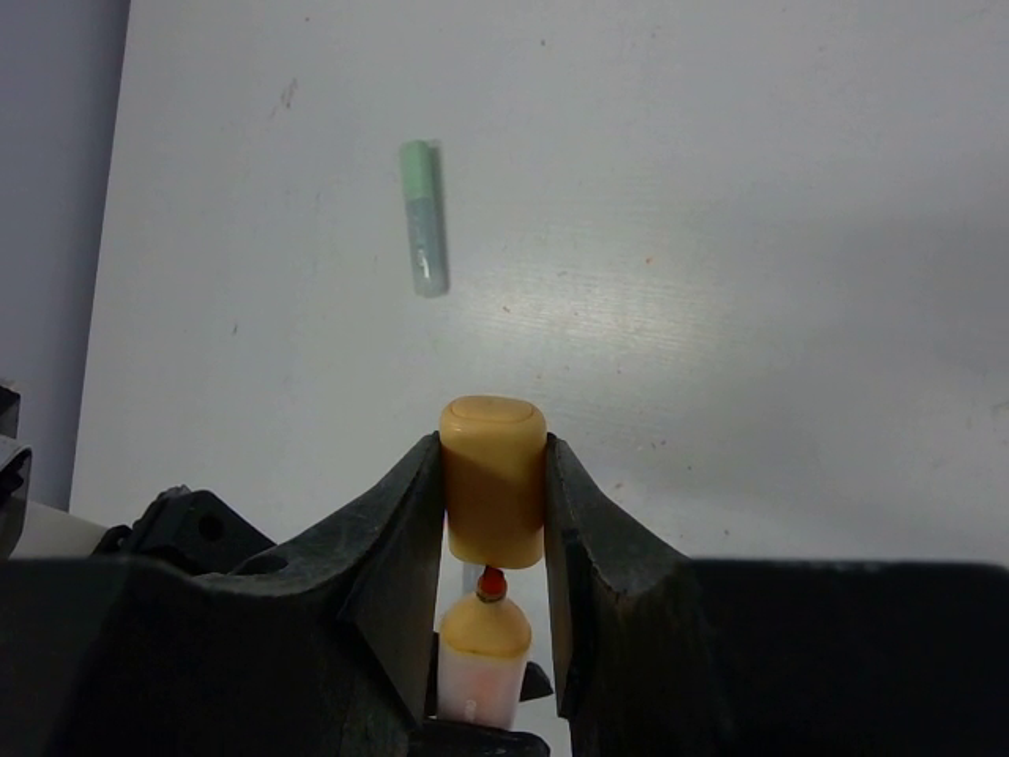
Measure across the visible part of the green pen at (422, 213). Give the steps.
Physical size ≈ 11.9 cm
Edges: (414, 141), (432, 296)
Size in the image = √((432 - 414)² + (296 - 141)²) = 156 px
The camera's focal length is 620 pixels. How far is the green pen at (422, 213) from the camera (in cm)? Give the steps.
Distance from the camera = focal length · physical size / size in the image = 620 · 11.9 / 156 = 47.3 cm
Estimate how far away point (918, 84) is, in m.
0.348
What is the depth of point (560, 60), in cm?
44.1
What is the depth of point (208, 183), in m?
0.592
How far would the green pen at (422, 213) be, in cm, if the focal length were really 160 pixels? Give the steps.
Distance from the camera = focal length · physical size / size in the image = 160 · 11.9 / 156 = 12.2 cm
